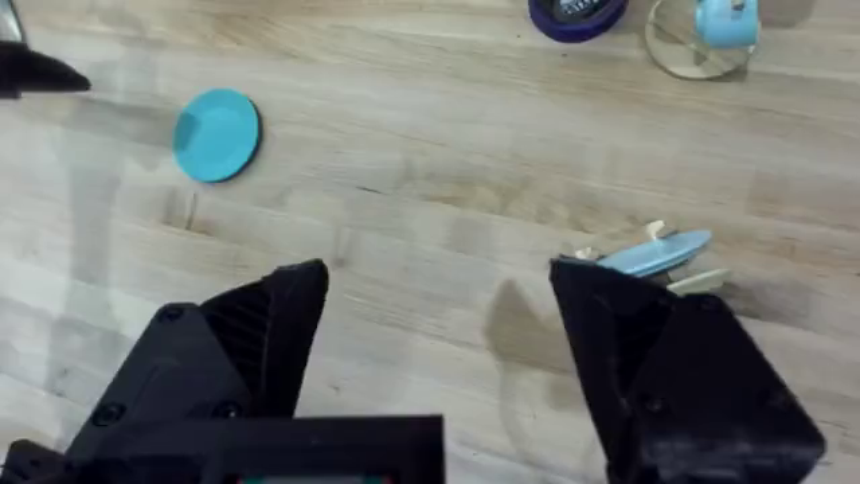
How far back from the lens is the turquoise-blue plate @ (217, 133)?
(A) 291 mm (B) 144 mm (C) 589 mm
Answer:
C
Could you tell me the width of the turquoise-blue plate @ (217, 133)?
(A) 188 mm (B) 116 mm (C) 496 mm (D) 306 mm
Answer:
B
